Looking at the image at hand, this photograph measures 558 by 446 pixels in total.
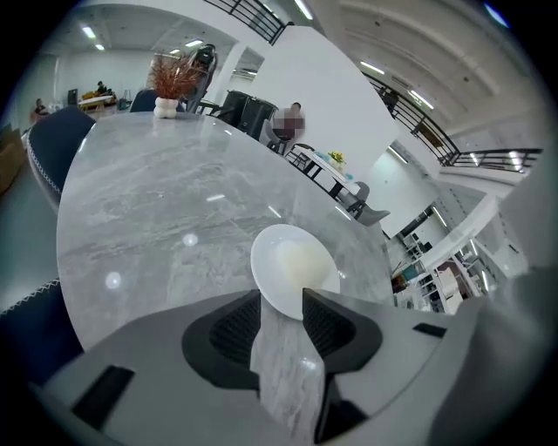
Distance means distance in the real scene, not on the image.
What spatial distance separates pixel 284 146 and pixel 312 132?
49.56 inches

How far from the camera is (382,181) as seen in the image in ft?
12.494

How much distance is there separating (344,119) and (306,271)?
315.9 cm

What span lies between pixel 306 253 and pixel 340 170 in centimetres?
139.6

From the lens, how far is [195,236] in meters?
0.144

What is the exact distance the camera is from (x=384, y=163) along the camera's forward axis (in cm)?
356.9

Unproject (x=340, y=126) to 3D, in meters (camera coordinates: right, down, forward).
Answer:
(1.215, -2.002, 2.177)

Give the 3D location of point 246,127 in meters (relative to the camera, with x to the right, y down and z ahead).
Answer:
(-0.750, -2.133, 2.447)

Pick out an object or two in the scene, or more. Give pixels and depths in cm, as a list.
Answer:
- plate (292,265): 18.9 cm

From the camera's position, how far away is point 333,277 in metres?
0.207

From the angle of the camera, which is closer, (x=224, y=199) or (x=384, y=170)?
(x=224, y=199)

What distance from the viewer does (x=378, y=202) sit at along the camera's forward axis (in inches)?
161.69

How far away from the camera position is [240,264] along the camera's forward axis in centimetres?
15.1

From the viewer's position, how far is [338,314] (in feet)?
0.201

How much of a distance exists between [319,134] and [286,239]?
119.27 inches

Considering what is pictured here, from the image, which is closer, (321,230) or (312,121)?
(321,230)

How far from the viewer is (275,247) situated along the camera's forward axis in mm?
196

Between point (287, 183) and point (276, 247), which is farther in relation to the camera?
point (287, 183)
